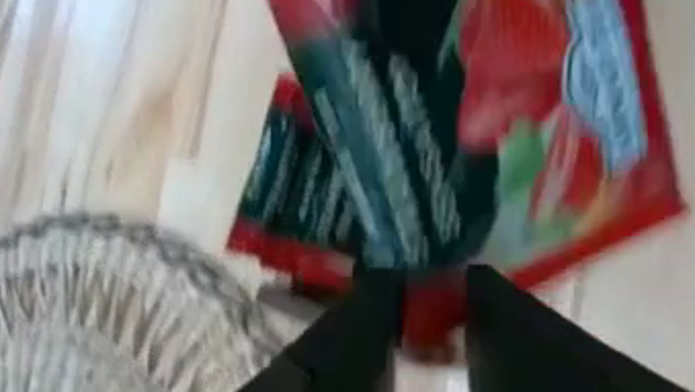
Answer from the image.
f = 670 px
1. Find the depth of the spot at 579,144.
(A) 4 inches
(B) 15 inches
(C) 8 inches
(A) 4 inches
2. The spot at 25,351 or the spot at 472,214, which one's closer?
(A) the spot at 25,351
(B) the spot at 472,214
(B) the spot at 472,214
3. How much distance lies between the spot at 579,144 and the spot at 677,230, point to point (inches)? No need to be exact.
5 inches
